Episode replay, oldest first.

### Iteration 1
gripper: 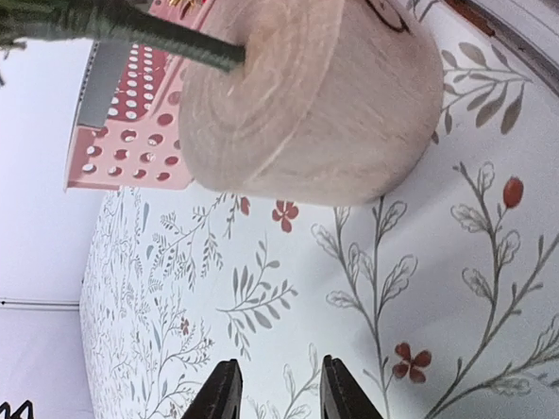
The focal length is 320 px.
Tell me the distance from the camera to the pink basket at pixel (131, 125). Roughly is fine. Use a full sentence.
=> Along the camera's viewing axis, the pink basket at pixel (131, 125) is 14 centimeters out.
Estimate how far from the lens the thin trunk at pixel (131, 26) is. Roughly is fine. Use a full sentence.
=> Relative to the camera, the thin trunk at pixel (131, 26) sits at a depth of 6 centimeters.
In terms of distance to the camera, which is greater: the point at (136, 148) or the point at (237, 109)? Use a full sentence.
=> In terms of distance to the camera, between the point at (136, 148) and the point at (237, 109) the larger belongs to the point at (136, 148).

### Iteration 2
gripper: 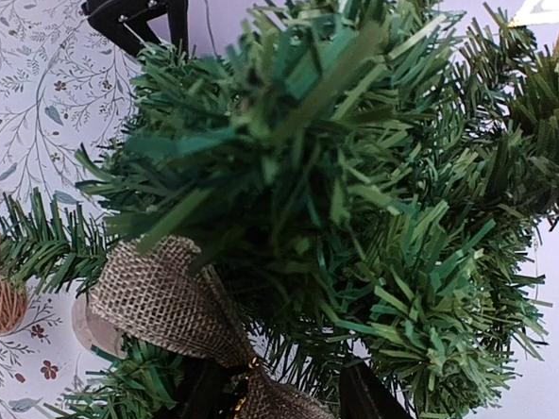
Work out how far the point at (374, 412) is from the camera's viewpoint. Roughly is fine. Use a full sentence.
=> In this image, the depth of the point at (374, 412) is roughly 6 centimeters.
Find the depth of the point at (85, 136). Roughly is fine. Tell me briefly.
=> The point at (85, 136) sits 34 centimeters from the camera.
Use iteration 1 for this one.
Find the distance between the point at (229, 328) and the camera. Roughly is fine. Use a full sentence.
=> Seen from the camera, the point at (229, 328) lies at a depth of 16 centimeters.
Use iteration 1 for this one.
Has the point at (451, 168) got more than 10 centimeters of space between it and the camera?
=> nope
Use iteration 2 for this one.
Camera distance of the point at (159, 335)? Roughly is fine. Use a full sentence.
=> The camera sees the point at (159, 335) at a depth of 7 centimeters.
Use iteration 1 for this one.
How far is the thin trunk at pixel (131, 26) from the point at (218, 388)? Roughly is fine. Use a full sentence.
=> distance from the thin trunk at pixel (131, 26) to the point at (218, 388) is roughly 9 centimeters
